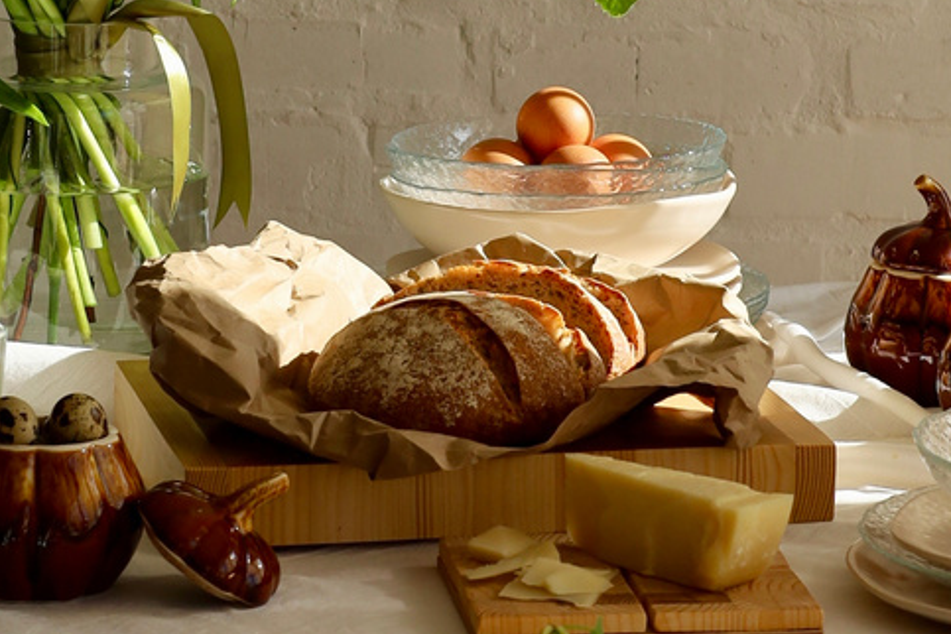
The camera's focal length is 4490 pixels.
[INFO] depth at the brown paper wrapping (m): 2.31
